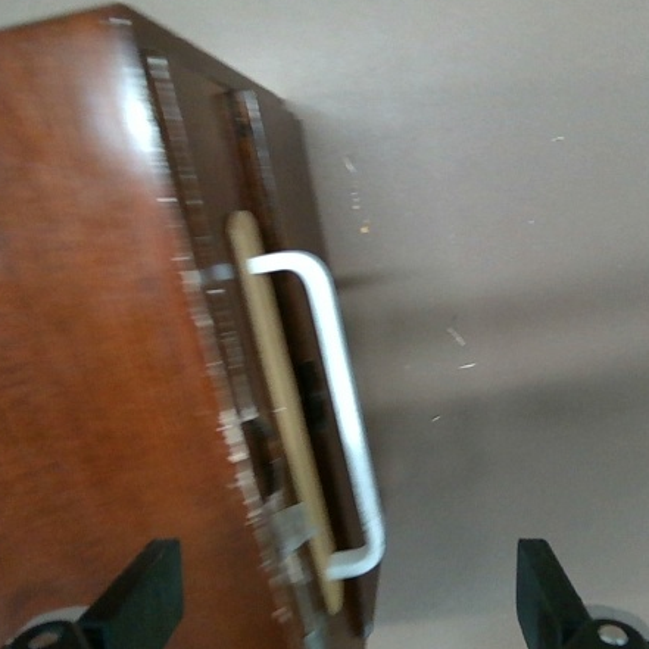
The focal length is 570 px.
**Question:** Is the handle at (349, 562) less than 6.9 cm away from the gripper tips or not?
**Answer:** no

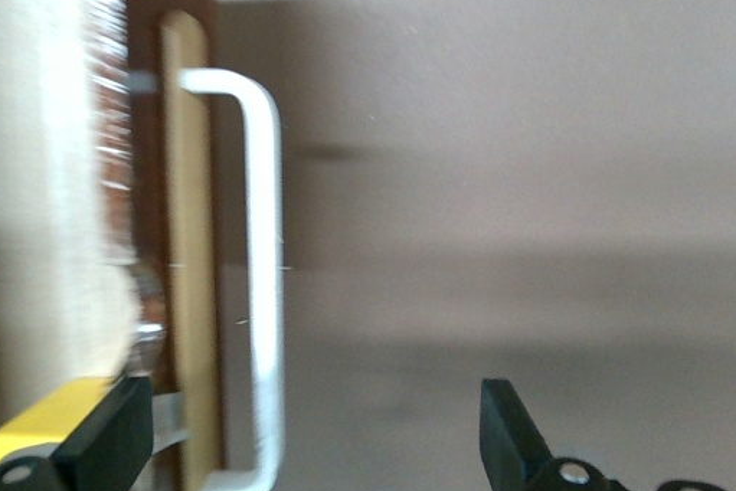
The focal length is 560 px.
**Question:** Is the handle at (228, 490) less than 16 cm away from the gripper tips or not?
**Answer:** yes

